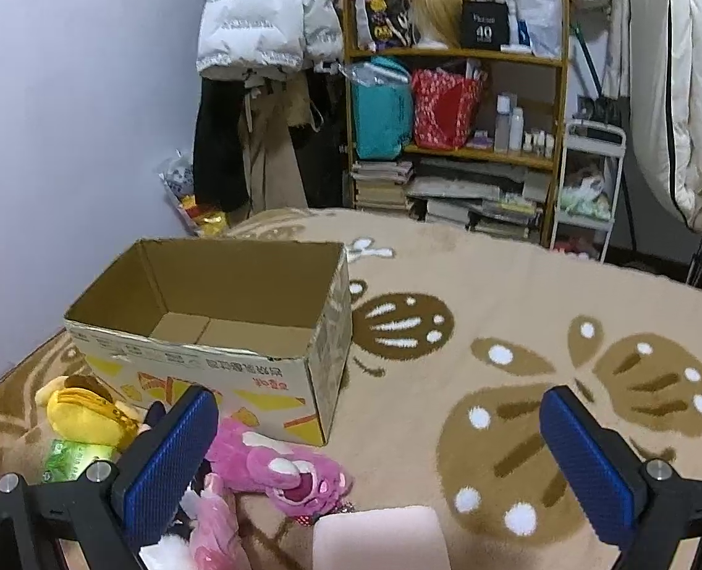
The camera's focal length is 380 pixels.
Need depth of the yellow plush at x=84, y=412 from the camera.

24.6 cm

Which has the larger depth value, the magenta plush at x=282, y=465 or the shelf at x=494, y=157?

the shelf

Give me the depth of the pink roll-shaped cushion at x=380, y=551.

18.1 cm

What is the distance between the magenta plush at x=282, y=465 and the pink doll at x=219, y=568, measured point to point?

8.2 cm

